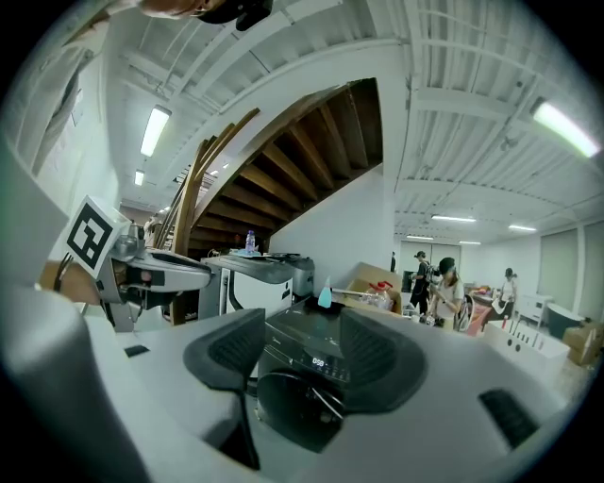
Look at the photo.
[request] What is the depth value of pixel column 337, row 196, in feet? Roughly is fine.
[reply] I'd say 6ft.
[request] Do you think the lit display at column 319, row 364 or pixel column 282, row 196 is closer to the camera?
[reply] It's the lit display at column 319, row 364.
[request] I'm wondering how far pixel column 337, row 196 is from the lit display at column 319, row 364. (in feet) Roughly is fine.
[reply] approx 6ft
[request] Which one's further back, pixel column 217, row 155 or pixel column 327, row 206?
[reply] That would be pixel column 327, row 206.
